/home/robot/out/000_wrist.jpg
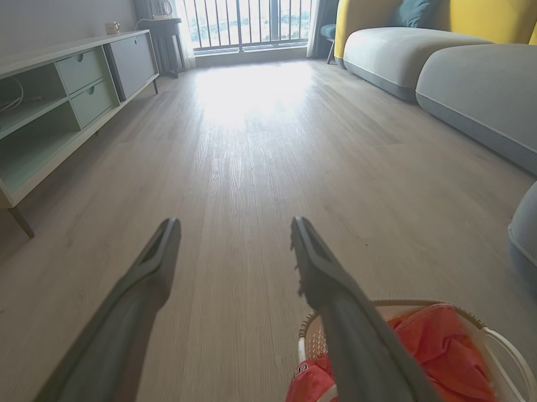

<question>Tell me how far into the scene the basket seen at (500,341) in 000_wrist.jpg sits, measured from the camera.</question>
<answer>16.5 inches</answer>
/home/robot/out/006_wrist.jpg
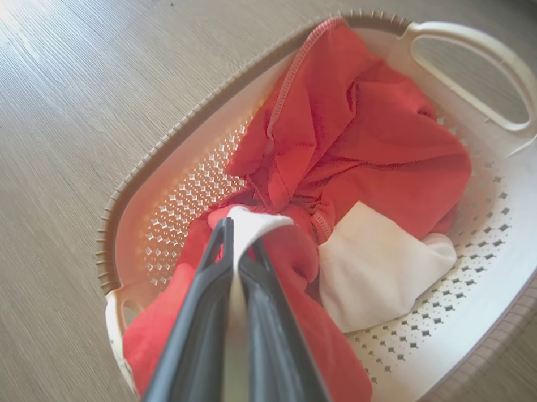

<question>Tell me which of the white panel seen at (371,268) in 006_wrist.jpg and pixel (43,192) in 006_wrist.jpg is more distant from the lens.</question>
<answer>Pixel (43,192) in 006_wrist.jpg</answer>
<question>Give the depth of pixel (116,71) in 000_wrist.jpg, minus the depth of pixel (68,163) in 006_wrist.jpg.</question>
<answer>43.5 inches</answer>
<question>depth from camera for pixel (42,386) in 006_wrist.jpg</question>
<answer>12.6 inches</answer>
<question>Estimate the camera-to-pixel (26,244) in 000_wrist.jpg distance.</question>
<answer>34.3 inches</answer>
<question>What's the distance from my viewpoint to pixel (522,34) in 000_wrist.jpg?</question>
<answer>61.9 inches</answer>
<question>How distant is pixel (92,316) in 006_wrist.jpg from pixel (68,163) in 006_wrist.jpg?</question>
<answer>8.7 inches</answer>
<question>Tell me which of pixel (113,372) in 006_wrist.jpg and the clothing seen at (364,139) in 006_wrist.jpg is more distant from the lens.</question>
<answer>Pixel (113,372) in 006_wrist.jpg</answer>
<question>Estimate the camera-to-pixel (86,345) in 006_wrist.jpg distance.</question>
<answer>12.9 inches</answer>
